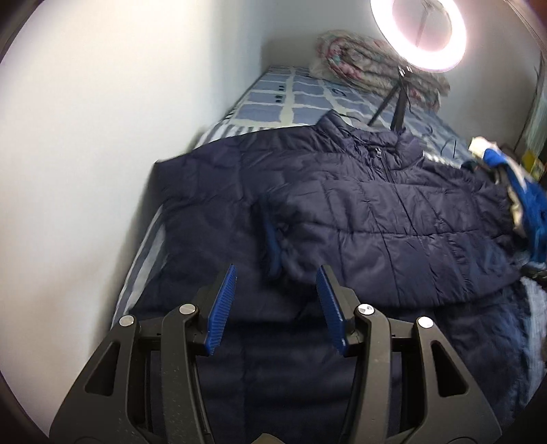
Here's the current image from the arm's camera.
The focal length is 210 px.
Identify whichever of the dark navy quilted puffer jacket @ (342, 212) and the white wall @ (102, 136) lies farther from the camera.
the dark navy quilted puffer jacket
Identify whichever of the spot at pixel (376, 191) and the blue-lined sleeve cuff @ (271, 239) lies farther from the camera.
the spot at pixel (376, 191)
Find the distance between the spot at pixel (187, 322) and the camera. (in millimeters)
around 67 mm
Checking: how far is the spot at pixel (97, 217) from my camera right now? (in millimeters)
around 161 mm
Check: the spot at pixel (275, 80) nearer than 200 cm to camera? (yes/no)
yes
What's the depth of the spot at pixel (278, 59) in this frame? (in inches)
around 41.8 in
